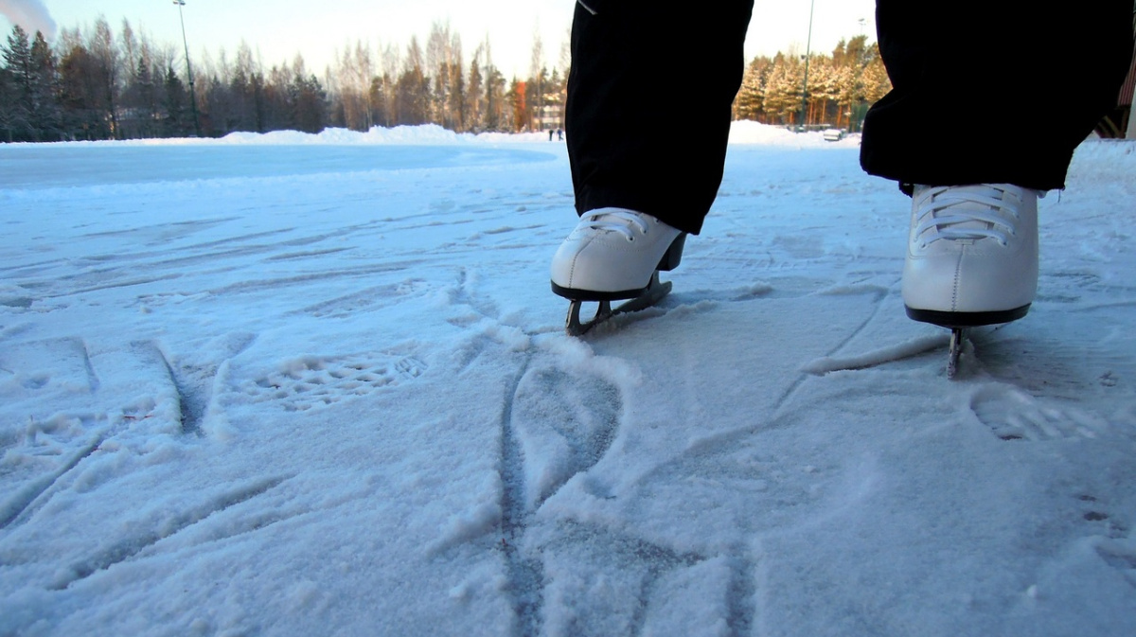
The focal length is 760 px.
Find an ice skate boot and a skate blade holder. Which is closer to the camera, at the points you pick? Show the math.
Ice skate boot: at (969, 256), depth: about 54.4 cm
Skate blade holder: at (610, 311), depth: about 71.9 cm
Comparison: 54.4 < 71.9
Closer to the camera: ice skate boot
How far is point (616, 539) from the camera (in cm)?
39.0
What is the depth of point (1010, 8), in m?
0.557
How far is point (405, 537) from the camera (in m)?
0.388
